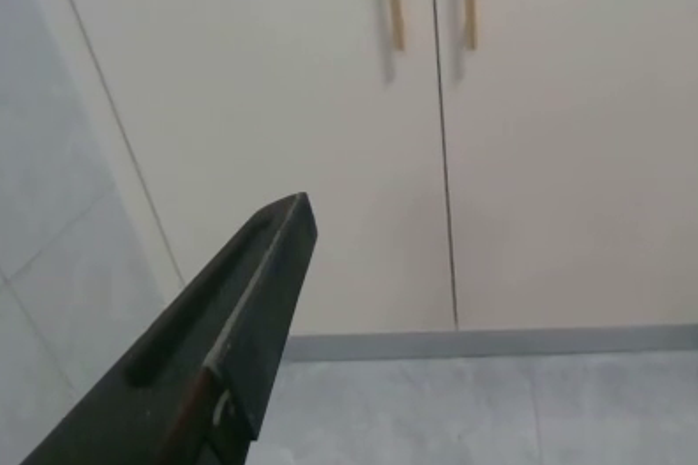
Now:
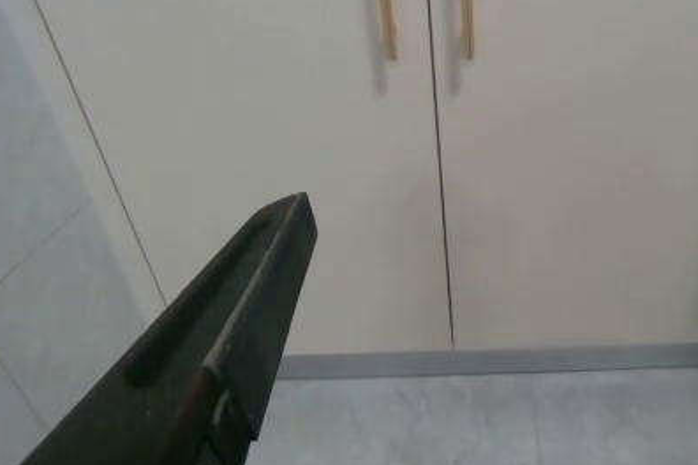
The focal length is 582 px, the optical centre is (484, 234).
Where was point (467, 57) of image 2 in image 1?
[470, 49]
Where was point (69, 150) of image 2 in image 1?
[96, 137]
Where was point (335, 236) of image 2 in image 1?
[345, 220]
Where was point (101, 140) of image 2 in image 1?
[126, 127]
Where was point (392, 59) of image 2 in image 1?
[400, 54]
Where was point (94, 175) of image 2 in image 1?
[119, 161]
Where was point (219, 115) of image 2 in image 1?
[237, 104]
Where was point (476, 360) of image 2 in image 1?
[479, 342]
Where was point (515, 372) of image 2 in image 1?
[516, 354]
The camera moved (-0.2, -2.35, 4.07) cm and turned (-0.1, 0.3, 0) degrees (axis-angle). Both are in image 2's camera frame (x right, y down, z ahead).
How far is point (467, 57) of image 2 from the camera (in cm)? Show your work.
Same point in image 1: (470, 49)
Lens distortion: small
Without the rotation = (470, 49) rotated by (0.1, -0.3, 0) degrees = (467, 48)
Disparity in y = 48 - 57 = -9 px, too small to triangulate
Estimated depth ≈ 59.2 cm
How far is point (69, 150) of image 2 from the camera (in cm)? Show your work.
Same point in image 1: (96, 137)
Lens distortion: small
Without the rotation = (96, 137) rotated by (0.1, -0.3, 0) degrees = (91, 136)
Disparity in x = 91 - 69 = 22 px
Pixels from centre = 91 - 484 = -393 px
Depth = (focal length × move right - pixels from centre × move ahead) / disparity = (582 × (-0.2) - (-393) × 4.07) / 22 = (-116.4 - (-1599.51)) / 22 = 1483.11 / 22 = 67.4 cm
